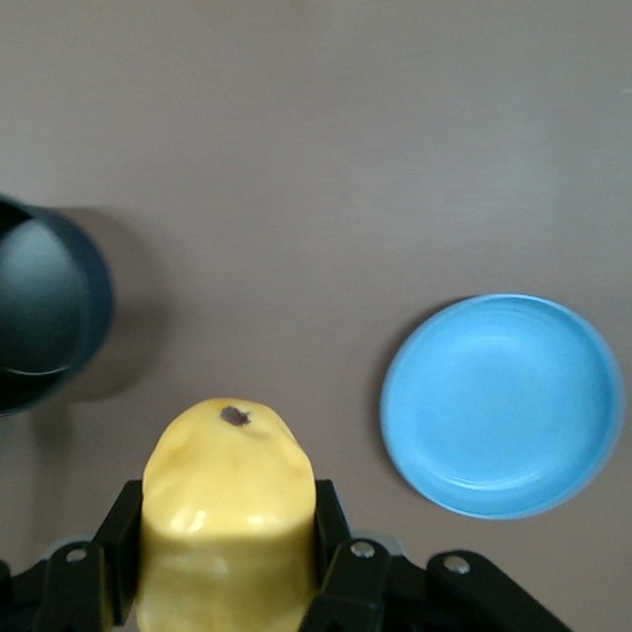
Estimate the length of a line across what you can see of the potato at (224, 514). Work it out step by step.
True span ≈ 4.3 cm
Opposite edges: (141, 514), (317, 514)
Span in pixels = 317 - 141 = 176 px
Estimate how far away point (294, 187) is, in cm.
43.5
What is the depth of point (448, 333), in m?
0.435
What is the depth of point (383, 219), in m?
0.435
